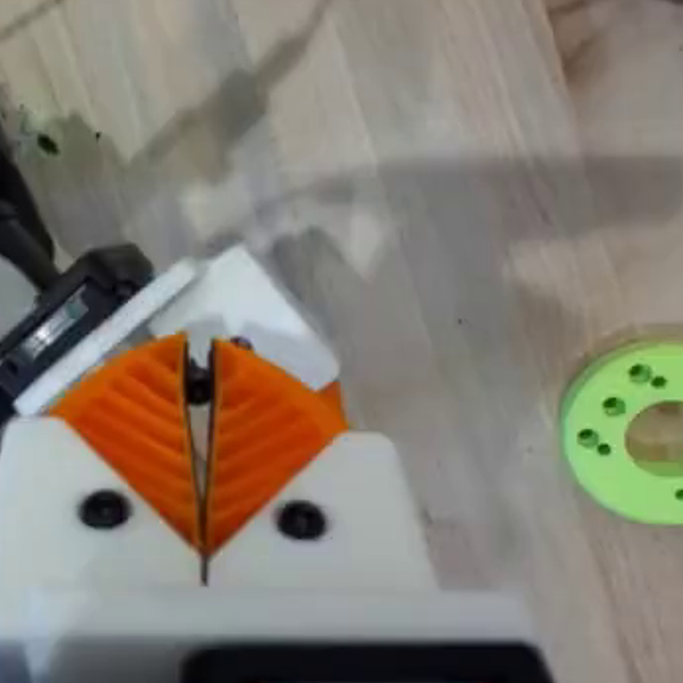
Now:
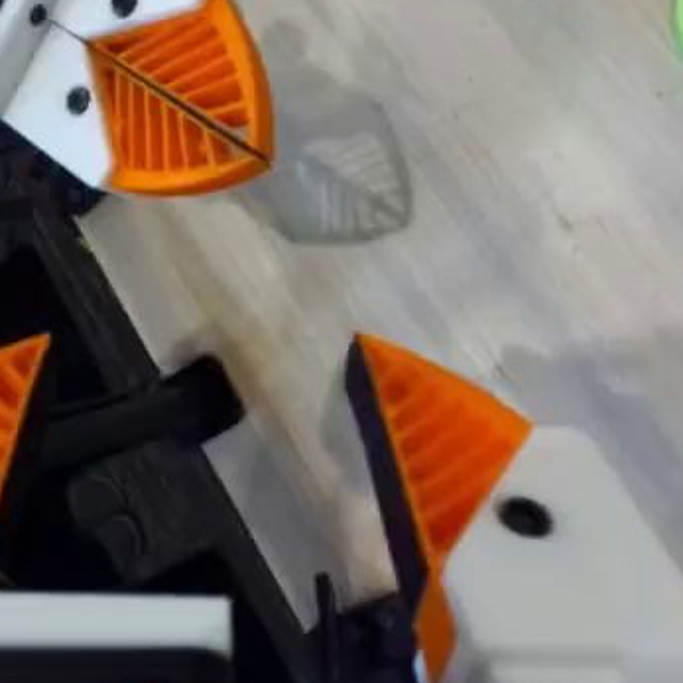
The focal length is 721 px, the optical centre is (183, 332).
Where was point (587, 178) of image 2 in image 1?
[454, 489]
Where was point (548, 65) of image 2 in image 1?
[456, 388]
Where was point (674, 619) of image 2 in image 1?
on the gripper
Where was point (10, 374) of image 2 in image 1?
on the gripper
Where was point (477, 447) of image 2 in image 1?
on the gripper
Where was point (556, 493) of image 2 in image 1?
on the gripper
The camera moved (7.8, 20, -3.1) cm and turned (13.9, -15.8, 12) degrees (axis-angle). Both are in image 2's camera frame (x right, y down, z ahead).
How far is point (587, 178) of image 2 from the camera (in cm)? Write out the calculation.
Same point in image 1: (454, 489)
Lens distortion: small
Without the rotation = (454, 489) rotated by (-13.9, 15.8, -12) degrees = (811, 630)
Shift in y = 630 − 178 = 452 px
Pixels from centre = 630 − 332 = 298 px
Depth = (focal length × move down − pixels from centre × move ahead) ÷ shift = (721 × 20 − 298 × (-3.1)) ÷ 452 = (14420 − (-923.8)) ÷ 452 = 15343.8 ÷ 452 = 33.9 cm
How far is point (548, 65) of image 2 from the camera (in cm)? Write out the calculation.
Same point in image 1: (456, 388)
Lens distortion: small
Without the rotation = (456, 388) rotated by (-13.9, 15.8, -12) degrees = (764, 500)
Shift in y = 500 − 65 = 435 px
Pixels from centre = 500 − 332 = 168 px
Depth = (focal length × move down − pixels from centre × move ahead) ÷ shift = (721 × 20 − 168 × (-3.1)) ÷ 435 = (14420 − (-520.8)) ÷ 435 = 14940.8 ÷ 435 = 34.3 cm
